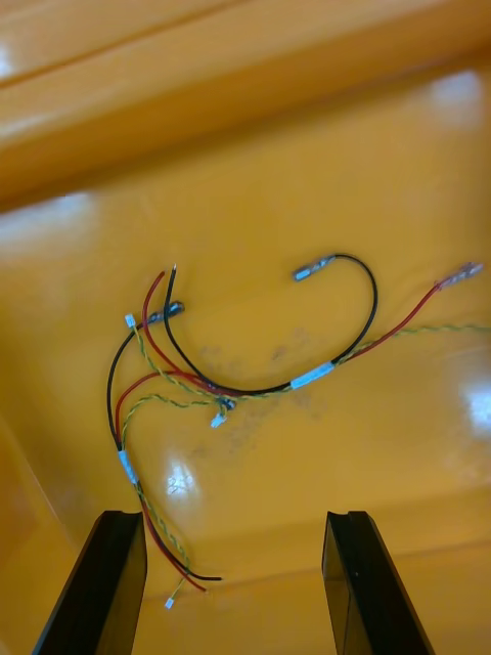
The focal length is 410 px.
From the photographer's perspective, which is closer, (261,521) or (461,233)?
(461,233)

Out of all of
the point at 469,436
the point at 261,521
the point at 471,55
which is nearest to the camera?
the point at 471,55

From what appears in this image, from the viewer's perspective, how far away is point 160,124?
0.14 m

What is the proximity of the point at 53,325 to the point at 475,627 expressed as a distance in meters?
0.27

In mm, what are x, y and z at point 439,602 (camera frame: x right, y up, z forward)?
(114, -155, 225)

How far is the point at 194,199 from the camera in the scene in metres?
0.18

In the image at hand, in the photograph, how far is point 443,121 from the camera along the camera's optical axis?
0.560 ft

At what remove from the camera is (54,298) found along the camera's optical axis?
20.3 cm

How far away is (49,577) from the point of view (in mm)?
237

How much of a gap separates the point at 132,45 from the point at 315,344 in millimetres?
146

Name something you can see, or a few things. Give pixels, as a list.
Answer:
- cables (256, 392)

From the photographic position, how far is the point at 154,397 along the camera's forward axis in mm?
218

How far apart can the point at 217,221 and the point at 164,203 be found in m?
0.03

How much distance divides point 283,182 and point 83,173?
0.09m

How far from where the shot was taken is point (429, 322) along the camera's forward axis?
0.20m

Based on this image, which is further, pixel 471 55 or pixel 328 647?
pixel 328 647

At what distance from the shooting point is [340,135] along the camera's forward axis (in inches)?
6.85

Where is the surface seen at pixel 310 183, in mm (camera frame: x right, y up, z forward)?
(33, 64, 181)
